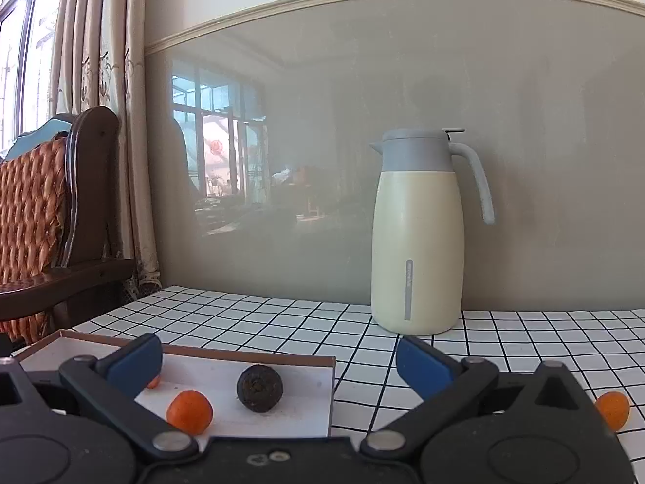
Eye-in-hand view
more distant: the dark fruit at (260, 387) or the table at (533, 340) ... table
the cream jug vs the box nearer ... box
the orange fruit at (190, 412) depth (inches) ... 11
